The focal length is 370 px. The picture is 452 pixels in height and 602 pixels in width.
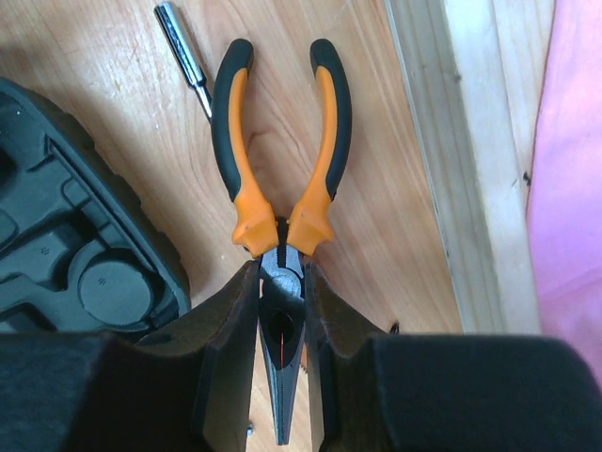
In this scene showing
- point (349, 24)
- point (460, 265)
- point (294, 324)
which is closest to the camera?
point (294, 324)

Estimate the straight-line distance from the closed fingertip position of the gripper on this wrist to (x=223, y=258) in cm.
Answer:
5.5

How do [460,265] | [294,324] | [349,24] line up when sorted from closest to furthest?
[294,324] < [349,24] < [460,265]

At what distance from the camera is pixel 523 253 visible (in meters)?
0.146

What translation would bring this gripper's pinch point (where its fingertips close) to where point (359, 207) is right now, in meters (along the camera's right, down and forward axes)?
(0.038, -0.028, 0.041)

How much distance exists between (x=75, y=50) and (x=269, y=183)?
4.05 inches

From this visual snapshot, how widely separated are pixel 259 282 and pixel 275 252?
2.5cm

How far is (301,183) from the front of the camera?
18.4 centimetres

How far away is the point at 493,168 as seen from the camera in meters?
0.134

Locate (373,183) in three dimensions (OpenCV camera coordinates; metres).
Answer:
(0.038, -0.020, 0.187)

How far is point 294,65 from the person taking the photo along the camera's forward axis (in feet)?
0.547

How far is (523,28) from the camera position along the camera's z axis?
163 mm

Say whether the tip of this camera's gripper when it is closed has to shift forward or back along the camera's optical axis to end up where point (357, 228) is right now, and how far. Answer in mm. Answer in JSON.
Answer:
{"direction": "forward", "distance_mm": 44}

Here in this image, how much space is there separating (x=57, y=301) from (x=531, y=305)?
0.732ft

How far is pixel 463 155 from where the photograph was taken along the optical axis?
14.0cm

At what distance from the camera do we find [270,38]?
0.162 meters

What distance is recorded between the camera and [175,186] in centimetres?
18.0

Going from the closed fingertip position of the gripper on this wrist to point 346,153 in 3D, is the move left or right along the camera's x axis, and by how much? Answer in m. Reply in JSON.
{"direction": "right", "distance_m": 0.026}

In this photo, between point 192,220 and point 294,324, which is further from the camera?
point 192,220

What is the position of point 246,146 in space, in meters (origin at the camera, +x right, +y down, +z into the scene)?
(-0.025, -0.037, 0.176)

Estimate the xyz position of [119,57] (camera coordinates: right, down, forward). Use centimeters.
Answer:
(-7.9, -7.3, 16.1)

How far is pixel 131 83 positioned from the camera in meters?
0.164

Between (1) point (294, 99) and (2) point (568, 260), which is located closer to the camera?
(1) point (294, 99)

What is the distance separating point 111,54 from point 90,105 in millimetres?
25

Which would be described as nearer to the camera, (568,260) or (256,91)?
(256,91)

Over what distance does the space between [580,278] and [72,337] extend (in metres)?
0.241

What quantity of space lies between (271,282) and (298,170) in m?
0.064
